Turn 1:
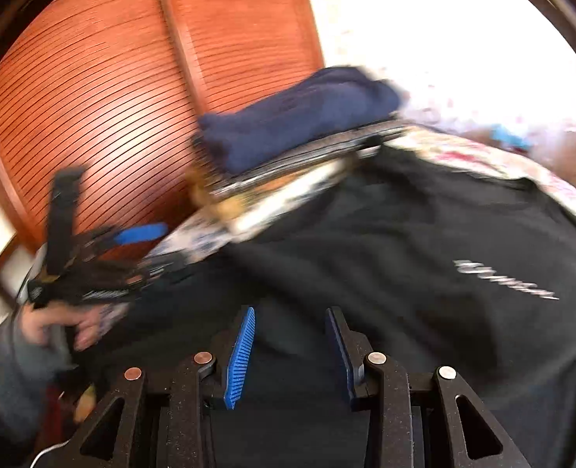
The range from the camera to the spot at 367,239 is 21 cm.
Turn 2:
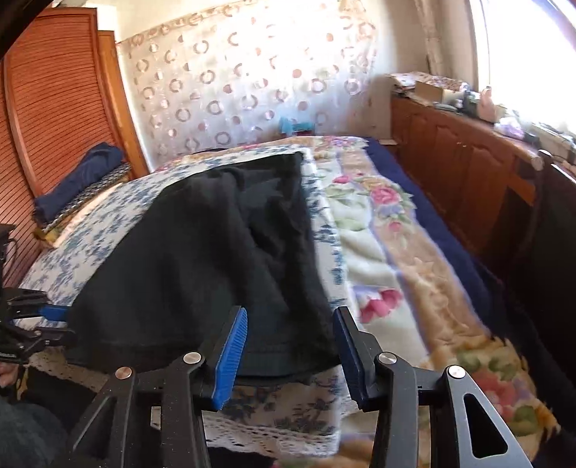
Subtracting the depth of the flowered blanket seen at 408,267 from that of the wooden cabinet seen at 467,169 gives 45 cm.
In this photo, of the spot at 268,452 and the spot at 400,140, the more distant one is the spot at 400,140.
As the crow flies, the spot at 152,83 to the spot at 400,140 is 234 cm.
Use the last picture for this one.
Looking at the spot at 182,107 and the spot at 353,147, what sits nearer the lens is the spot at 353,147.
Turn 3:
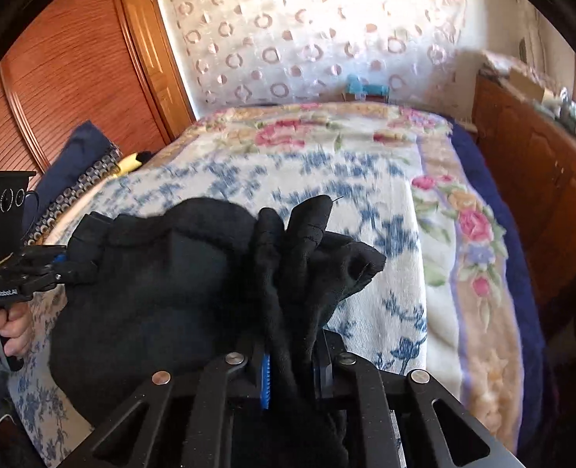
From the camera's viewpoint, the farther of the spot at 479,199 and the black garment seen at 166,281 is the spot at 479,199.
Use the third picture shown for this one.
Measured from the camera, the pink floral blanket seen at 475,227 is 48 cm away.
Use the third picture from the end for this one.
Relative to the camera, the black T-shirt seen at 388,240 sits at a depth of 20 cm.
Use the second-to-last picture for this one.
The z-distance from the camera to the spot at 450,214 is 122 cm.
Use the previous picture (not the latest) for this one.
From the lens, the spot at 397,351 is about 38 cm away.
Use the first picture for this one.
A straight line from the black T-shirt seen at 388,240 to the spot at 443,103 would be 187 cm long.
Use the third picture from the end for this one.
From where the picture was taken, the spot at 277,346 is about 15 cm away.
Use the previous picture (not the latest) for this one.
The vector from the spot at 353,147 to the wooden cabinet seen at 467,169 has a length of 66 cm.
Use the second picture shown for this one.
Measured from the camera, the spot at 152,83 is 172 cm away.
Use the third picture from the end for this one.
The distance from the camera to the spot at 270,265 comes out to 21 cm.
